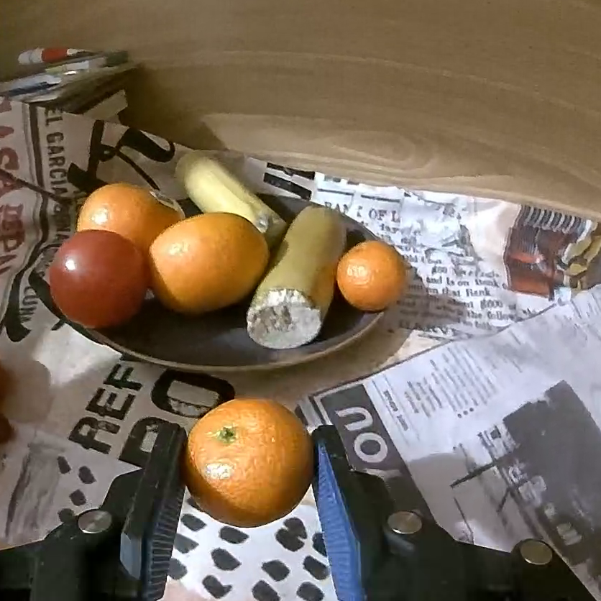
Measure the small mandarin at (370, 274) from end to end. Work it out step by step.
Real size ≈ 3.6 cm
Endpoints: (348, 250), (395, 302)
Size in the image = sqrt((395 - 348)^2 + (302 - 250)^2) = 70 px
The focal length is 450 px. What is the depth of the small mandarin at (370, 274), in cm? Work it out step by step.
Distance = focal length * real size / size in the image = 450 * 3.6 / 70 = 23.1 cm
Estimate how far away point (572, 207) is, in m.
0.271
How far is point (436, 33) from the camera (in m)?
0.235
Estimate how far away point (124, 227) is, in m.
0.234
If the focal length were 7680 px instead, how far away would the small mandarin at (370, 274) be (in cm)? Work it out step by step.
Distance = focal length * real size / size in the image = 7680 * 3.6 / 70 = 395.0 cm
